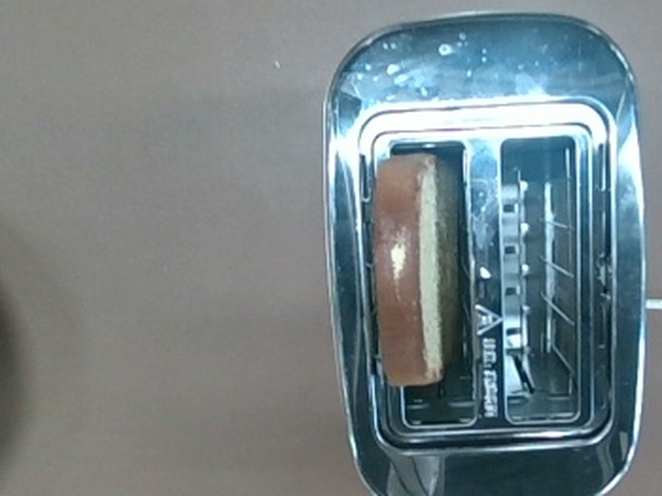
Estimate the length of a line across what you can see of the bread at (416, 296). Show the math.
Physical size ≈ 10.1 cm
Edges: (415, 154), (418, 385)
Size in pixels = √((418 - 415)² + (385 - 154)²) = 231 px
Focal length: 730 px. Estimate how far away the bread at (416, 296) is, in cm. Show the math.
Distance from the camera = focal length × physical size / size in pixels = 730 × 10.1 / 231 = 31.9 cm
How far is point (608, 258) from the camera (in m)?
0.359
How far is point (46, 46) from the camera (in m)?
0.510
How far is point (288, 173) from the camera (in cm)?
52.5
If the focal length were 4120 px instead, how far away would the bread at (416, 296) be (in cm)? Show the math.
Distance from the camera = focal length × physical size / size in pixels = 4120 × 10.1 / 231 = 180.1 cm
